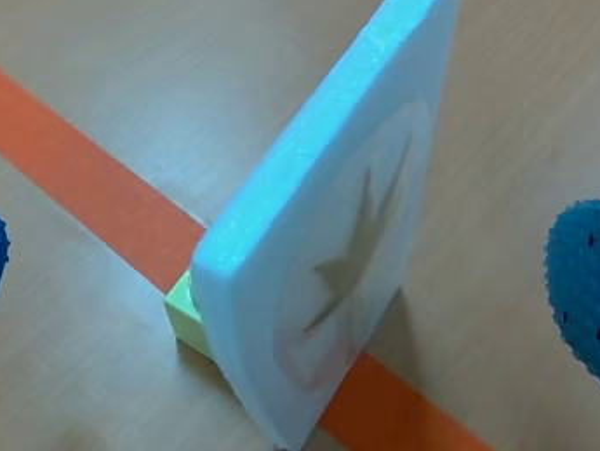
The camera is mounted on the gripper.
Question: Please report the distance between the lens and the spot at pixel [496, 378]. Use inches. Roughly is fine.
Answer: 6 in or so.

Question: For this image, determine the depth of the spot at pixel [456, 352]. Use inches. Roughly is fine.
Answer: Close to 6 in.

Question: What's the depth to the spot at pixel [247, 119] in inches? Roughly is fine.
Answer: Its depth is about 7 in.

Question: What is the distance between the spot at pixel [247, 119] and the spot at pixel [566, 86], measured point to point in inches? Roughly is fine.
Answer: They're about 4 in apart.

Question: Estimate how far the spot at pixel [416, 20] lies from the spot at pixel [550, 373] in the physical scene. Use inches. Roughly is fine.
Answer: About 4 in.

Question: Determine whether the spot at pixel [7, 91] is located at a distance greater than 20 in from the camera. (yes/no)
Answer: No

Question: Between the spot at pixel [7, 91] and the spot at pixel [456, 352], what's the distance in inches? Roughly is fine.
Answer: Approximately 6 in.

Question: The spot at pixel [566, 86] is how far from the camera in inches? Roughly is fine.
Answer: The camera is 8 in from the spot at pixel [566, 86].

